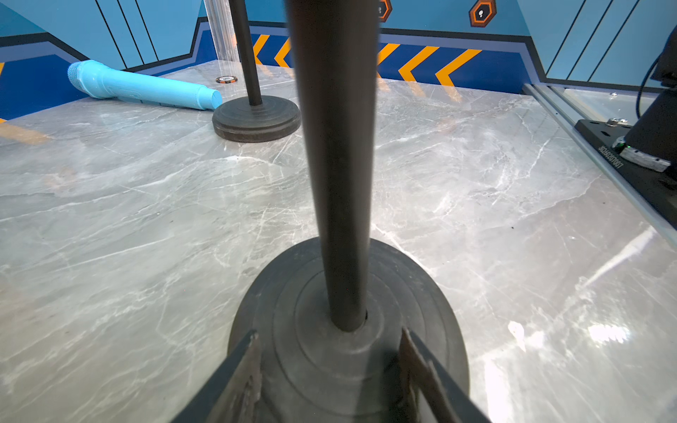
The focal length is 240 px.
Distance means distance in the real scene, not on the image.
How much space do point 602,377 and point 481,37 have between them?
1.838ft

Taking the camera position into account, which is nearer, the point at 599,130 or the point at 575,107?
the point at 599,130

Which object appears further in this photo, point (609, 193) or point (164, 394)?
point (609, 193)

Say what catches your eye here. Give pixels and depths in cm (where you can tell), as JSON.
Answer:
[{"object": "microphone", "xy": [143, 85], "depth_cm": 34.3}, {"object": "black pole", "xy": [335, 147]}]

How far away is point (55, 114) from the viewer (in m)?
0.331

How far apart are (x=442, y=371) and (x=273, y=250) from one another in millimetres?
121

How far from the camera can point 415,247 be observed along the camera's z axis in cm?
17.0

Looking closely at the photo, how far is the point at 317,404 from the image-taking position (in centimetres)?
8.4

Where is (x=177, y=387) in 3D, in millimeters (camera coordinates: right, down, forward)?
(-70, 77, 108)

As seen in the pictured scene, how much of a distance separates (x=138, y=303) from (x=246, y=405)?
10.9cm

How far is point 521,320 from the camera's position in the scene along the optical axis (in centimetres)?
13.3

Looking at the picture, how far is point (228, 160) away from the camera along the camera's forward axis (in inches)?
9.88

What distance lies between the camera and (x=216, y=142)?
10.95 inches

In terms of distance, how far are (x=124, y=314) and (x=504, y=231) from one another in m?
0.257

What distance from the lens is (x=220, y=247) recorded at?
16.6 cm

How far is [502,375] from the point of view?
0.373 ft

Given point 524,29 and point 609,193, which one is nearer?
point 609,193

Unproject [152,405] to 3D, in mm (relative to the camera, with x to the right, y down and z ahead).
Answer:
(-78, 81, 103)
